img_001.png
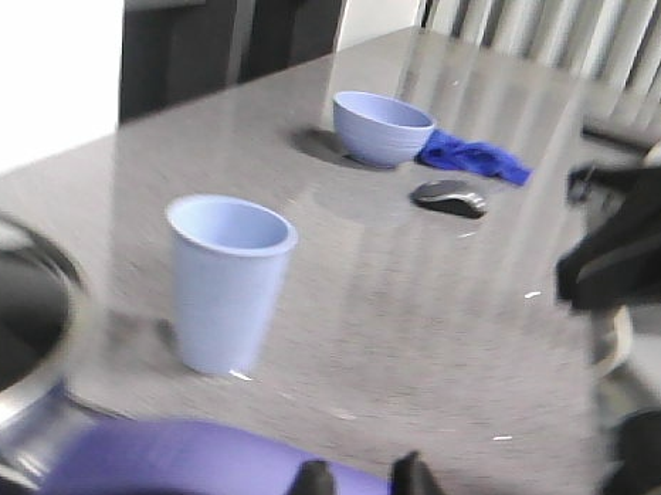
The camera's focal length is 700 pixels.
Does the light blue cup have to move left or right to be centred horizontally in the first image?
Right

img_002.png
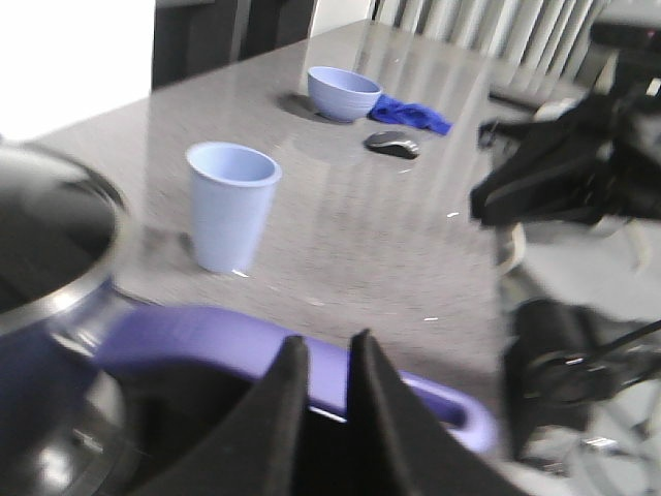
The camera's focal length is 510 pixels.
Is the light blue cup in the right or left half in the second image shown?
Left

